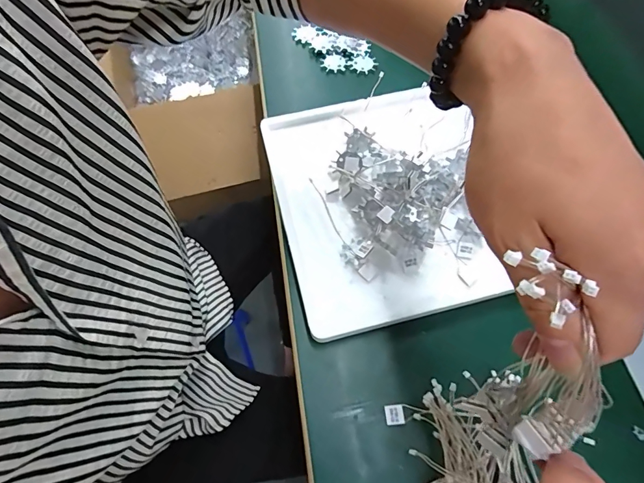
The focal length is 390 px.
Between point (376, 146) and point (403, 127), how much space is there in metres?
0.059

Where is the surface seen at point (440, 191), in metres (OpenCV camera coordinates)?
(0.125, -0.053, 0.411)

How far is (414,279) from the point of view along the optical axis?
1.259 ft

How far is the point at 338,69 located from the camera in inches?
21.06

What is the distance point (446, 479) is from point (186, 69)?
1.056 m

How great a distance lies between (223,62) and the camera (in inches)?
40.95

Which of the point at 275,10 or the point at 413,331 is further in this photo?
the point at 413,331

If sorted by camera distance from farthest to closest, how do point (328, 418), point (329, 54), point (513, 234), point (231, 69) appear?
point (231, 69), point (329, 54), point (328, 418), point (513, 234)

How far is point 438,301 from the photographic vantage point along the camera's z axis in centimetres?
36.7

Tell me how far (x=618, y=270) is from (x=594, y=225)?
0.019 meters

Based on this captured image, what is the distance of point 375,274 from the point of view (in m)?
0.386

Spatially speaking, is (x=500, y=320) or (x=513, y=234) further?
(x=500, y=320)

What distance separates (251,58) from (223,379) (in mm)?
837

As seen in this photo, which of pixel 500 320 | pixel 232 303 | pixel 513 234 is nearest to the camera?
pixel 513 234

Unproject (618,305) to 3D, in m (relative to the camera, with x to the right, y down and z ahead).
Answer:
(0.111, 0.024, 0.147)

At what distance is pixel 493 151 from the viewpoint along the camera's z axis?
160 millimetres

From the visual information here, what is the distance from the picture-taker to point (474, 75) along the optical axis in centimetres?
16.6

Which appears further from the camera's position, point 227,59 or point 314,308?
point 227,59

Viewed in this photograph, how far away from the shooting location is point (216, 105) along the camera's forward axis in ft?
2.686

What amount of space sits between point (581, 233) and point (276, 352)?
100.3 cm

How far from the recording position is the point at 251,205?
0.810 meters

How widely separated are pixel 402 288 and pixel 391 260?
31 mm

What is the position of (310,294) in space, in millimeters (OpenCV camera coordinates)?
(-11, 51, 375)
